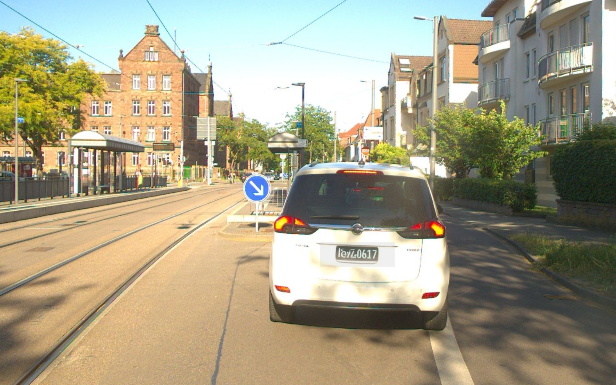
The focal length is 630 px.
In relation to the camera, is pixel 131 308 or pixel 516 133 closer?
pixel 131 308

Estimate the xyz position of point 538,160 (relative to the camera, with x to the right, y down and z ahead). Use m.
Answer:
(11.45, -1.51, 30.91)

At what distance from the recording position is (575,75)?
2626cm

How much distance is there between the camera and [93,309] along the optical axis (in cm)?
726

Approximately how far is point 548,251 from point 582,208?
7581 millimetres

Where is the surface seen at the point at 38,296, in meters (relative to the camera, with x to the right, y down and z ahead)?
(-3.36, 1.23, 8.08)

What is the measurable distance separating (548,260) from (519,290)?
238 centimetres

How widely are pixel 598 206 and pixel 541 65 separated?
13602 millimetres

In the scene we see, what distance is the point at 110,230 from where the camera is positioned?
56.2 ft

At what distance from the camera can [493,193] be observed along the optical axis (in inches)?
975

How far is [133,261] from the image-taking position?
11.2m

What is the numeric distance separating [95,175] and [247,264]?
2672cm

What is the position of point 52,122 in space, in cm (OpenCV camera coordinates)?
(-2127, -558, 5329)

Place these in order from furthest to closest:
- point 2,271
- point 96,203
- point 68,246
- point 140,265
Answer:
point 96,203 > point 68,246 > point 140,265 > point 2,271

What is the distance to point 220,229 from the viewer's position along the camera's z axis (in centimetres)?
1684

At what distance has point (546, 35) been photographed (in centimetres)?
2990

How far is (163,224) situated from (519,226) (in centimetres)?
1035

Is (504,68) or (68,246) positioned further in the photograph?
(504,68)

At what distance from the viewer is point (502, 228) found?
1757 cm

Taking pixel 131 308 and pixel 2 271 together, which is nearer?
pixel 131 308

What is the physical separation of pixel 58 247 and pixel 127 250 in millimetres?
1616

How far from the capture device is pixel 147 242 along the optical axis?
14215 millimetres

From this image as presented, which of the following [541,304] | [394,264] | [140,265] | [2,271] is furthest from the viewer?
[140,265]
